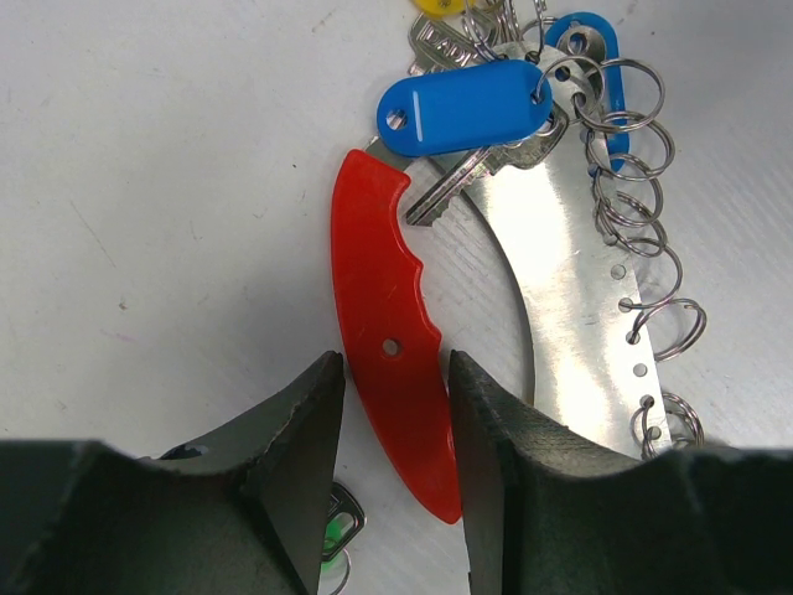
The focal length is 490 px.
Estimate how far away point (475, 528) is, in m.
0.099
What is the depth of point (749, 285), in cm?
15.0
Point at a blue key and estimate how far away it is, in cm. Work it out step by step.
Location: (480, 105)
Edges: (378, 125), (550, 93)
Apparent size = sqrt((550 - 378)^2 + (125 - 93)^2) = 175 px
True size: about 4.9 cm
Depth = focal length * true size / apparent size = 490 * 4.9 / 175 = 13.7 cm
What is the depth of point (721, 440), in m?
0.155
